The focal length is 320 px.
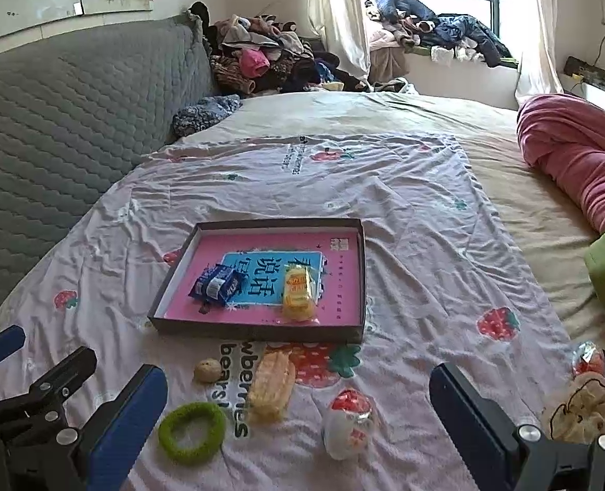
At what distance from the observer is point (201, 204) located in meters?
0.674

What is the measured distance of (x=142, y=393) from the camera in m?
0.087

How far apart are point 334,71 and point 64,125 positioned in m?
1.782

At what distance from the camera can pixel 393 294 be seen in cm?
43.7

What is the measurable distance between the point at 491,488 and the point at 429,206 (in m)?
0.593

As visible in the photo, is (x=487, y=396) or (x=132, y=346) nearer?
(x=487, y=396)

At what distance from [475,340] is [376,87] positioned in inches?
89.17

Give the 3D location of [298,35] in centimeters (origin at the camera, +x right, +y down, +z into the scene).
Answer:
(-2.5, -166.8, 214.0)

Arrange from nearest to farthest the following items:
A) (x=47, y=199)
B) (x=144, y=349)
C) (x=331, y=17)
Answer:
(x=144, y=349)
(x=47, y=199)
(x=331, y=17)

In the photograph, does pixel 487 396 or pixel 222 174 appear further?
pixel 222 174

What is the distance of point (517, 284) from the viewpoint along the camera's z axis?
1.381ft

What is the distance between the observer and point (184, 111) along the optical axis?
4.170ft

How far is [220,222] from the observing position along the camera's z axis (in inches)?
22.65

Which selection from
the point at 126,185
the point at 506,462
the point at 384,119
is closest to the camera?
the point at 506,462

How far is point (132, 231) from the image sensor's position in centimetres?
63.5

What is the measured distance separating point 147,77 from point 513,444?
4.712 feet

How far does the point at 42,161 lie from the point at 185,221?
0.502 m

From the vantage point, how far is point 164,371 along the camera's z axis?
0.371m

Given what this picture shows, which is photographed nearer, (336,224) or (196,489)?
(196,489)

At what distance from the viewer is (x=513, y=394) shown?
28.2cm

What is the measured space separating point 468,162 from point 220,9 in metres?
2.330

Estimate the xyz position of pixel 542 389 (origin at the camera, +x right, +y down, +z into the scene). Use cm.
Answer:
(29.3, 16.6, 27.8)

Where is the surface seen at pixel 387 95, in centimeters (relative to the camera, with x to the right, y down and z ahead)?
(40.9, -74.0, 140.8)
